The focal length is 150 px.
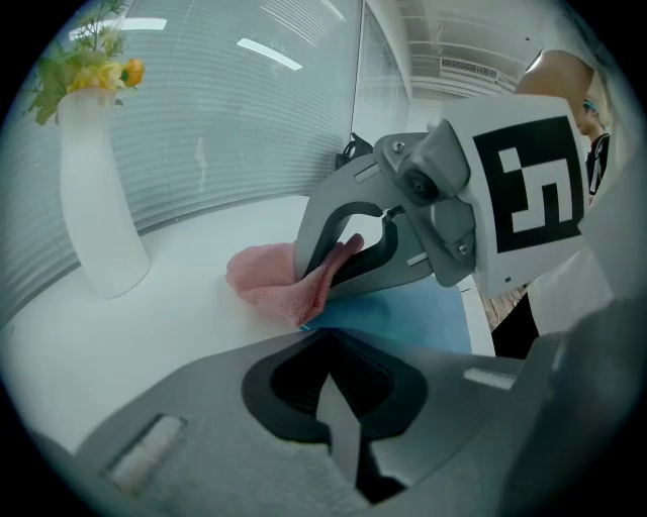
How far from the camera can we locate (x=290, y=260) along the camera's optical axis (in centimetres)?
14.3

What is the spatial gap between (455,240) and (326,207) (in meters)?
0.097

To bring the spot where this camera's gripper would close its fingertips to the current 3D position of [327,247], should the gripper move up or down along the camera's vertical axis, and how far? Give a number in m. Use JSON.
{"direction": "up", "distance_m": 0.062}

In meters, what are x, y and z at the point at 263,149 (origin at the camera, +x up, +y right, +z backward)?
(0.385, -0.215, -0.458)

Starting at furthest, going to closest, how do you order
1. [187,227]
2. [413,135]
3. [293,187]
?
[293,187] → [187,227] → [413,135]

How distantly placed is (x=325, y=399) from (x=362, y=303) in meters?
0.092

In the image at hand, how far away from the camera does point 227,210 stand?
1.346ft

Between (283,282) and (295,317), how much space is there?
37 mm

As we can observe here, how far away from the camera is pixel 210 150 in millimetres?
323

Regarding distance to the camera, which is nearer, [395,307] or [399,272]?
[399,272]

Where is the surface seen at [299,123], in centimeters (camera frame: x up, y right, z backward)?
(56.5, -10.1, -51.8)

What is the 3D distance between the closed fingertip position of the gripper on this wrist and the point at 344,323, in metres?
0.021

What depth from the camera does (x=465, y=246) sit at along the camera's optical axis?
0.085 meters

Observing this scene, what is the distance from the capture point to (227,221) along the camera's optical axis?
0.334 m

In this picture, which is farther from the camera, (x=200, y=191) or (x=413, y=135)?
(x=200, y=191)

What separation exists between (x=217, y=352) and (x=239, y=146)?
1.801 feet

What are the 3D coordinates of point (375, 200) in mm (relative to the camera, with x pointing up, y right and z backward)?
(42, 38, -104)

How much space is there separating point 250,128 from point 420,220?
0.574 metres

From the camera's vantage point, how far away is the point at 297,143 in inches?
22.21

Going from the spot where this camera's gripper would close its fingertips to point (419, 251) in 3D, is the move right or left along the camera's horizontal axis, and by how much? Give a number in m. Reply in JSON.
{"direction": "right", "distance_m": 0.065}

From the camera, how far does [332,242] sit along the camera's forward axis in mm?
137

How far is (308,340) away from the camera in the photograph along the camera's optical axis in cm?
7.4

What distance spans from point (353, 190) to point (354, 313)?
10.8cm

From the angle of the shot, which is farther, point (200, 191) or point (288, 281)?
point (200, 191)

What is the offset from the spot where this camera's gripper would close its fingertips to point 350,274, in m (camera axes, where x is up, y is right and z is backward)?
(0.039, 0.015, -0.020)

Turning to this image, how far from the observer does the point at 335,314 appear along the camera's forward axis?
0.444ft

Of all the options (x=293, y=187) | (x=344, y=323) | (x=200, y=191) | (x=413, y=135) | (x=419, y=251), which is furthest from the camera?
(x=293, y=187)
